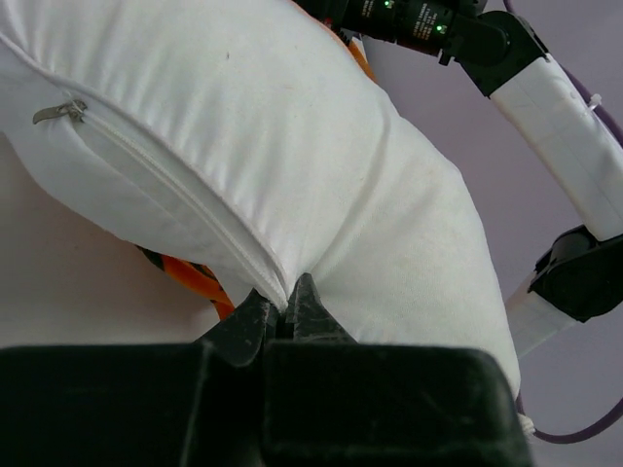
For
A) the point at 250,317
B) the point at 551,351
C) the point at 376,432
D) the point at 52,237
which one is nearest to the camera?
the point at 376,432

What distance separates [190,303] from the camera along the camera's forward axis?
425mm

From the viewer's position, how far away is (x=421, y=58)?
2.859 ft

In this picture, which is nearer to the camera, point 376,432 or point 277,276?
point 376,432

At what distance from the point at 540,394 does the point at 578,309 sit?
452mm

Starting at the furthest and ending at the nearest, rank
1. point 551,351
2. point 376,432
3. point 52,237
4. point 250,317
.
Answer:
point 551,351 > point 52,237 > point 250,317 > point 376,432

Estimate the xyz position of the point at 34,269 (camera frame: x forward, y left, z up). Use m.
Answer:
(0.327, 0.233, -0.028)

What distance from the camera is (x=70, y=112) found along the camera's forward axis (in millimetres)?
103

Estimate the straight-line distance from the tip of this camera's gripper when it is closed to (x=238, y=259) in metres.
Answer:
0.04

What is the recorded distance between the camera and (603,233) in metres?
0.36

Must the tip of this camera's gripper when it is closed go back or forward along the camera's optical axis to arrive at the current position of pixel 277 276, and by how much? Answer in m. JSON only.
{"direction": "back", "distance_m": 0.036}

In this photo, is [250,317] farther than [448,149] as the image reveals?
No

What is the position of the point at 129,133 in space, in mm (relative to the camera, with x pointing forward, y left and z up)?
(104, 48, 28)

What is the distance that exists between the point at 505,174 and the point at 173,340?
695 mm

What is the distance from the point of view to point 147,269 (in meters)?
0.40

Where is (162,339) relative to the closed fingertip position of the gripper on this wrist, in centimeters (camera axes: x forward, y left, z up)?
(24.4, 14.1, -8.8)

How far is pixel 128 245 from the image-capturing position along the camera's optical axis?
1.281ft

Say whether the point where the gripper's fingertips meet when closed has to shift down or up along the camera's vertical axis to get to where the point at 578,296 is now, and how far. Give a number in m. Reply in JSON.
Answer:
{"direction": "down", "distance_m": 0.043}

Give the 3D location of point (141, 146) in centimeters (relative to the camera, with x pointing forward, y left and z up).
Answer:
(10.4, 4.5, 2.5)

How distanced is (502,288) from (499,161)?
25.8 cm

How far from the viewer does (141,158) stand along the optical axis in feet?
0.34

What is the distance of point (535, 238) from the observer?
73.4 cm

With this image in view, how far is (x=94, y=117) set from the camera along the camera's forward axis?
103 mm

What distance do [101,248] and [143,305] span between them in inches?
2.73

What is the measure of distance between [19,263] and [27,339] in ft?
0.21

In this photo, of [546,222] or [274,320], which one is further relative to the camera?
[546,222]

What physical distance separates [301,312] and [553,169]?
0.37 m
